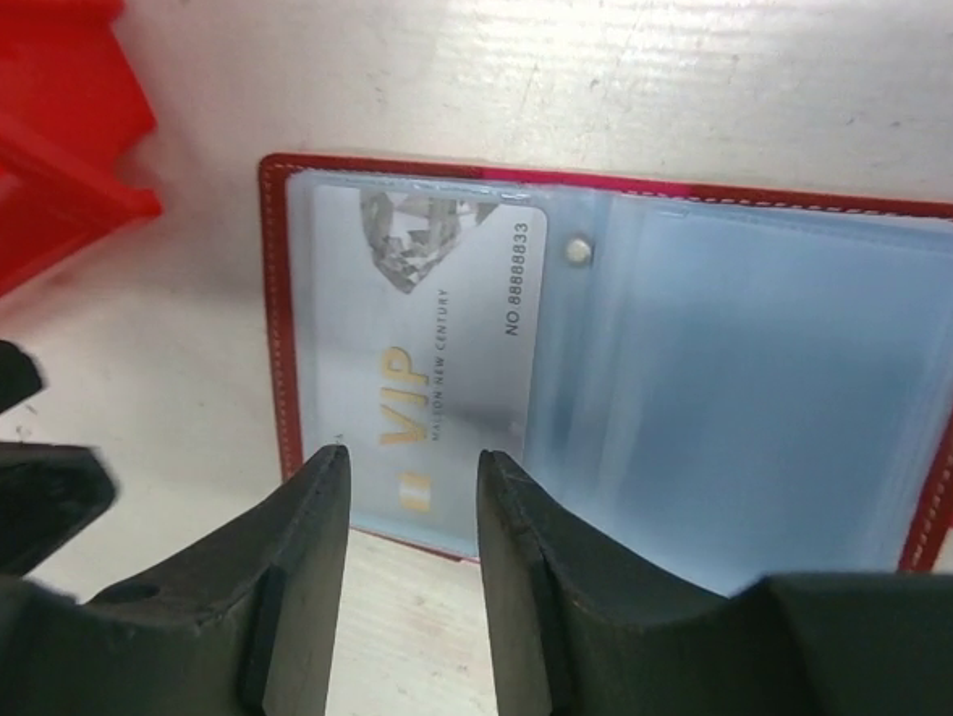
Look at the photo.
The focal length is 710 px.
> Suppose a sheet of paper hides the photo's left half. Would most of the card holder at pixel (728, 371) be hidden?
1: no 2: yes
1
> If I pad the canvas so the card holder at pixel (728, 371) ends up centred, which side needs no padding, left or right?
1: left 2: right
1
